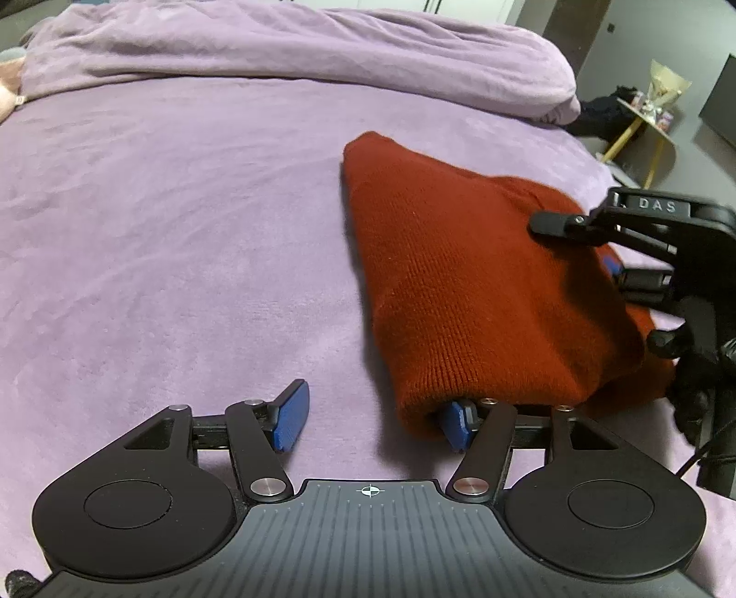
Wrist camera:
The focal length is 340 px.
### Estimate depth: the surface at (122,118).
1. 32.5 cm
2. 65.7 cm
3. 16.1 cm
1.

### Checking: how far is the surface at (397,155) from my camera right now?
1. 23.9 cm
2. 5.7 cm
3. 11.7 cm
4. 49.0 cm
1.

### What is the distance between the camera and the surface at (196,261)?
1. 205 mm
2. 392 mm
1.

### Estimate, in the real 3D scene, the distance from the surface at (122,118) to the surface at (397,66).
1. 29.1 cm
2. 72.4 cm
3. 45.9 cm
3.

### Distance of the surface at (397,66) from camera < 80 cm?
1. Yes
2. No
1.

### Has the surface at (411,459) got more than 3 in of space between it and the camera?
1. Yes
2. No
1.

